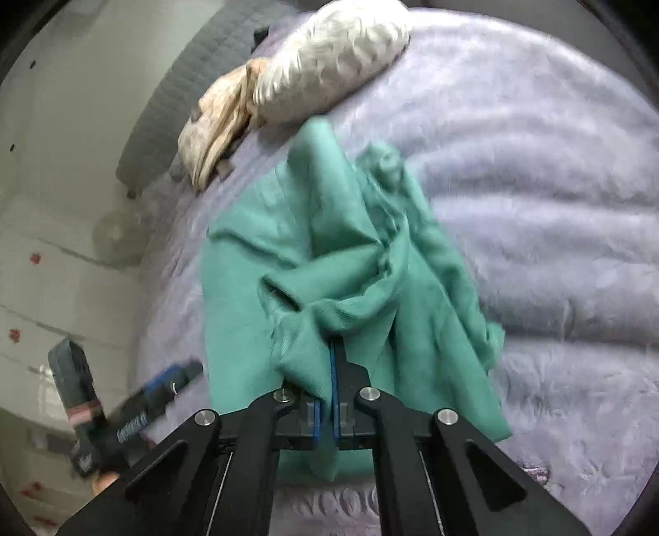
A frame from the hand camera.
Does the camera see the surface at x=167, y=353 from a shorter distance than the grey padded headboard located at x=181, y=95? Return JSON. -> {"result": true}
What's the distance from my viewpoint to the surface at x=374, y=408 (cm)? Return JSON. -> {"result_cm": 7.2}
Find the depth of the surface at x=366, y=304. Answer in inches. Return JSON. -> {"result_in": 4.5}
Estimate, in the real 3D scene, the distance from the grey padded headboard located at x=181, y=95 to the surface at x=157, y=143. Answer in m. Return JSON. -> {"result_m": 0.326}
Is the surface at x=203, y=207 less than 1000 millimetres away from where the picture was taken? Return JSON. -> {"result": true}
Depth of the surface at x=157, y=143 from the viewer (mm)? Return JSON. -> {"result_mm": 1079}
